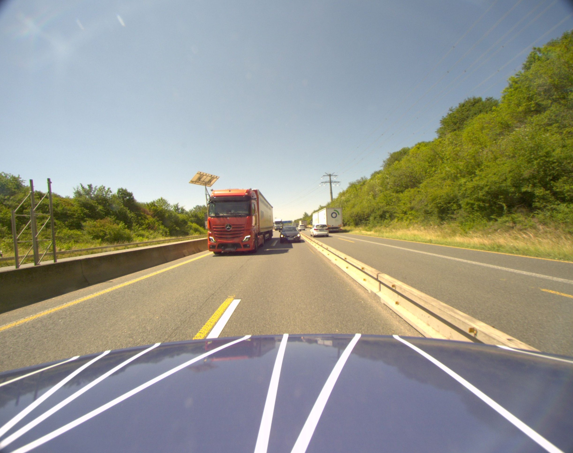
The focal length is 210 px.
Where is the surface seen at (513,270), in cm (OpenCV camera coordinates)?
(697, 137, 659)

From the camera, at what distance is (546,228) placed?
34.0 feet

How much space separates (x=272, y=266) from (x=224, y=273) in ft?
6.39

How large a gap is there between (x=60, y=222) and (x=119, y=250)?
8286mm

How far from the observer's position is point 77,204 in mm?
34547

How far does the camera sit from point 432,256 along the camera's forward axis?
953 cm

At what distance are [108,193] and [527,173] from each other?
5596 centimetres

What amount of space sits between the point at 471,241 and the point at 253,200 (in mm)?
12479

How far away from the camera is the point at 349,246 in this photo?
593 inches

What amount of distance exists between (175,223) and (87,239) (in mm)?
27459

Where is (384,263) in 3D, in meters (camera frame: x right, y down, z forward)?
(3.88, 1.47, 8.48)

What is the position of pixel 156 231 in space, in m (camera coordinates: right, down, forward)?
(-28.71, 1.05, 46.87)

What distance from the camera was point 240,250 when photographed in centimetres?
1133

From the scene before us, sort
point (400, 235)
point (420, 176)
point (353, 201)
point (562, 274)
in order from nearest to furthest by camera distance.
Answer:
point (562, 274)
point (400, 235)
point (420, 176)
point (353, 201)

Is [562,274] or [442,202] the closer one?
[562,274]

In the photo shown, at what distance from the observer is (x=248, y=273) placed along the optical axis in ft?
25.0

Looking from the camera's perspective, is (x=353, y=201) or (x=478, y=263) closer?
(x=478, y=263)

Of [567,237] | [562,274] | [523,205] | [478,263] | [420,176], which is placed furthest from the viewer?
[420,176]

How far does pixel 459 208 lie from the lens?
16096 mm

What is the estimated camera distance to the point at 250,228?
37.6 ft

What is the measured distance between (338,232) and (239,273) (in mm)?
29044

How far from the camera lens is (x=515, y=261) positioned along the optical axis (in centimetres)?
793

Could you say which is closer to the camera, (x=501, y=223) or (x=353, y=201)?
(x=501, y=223)
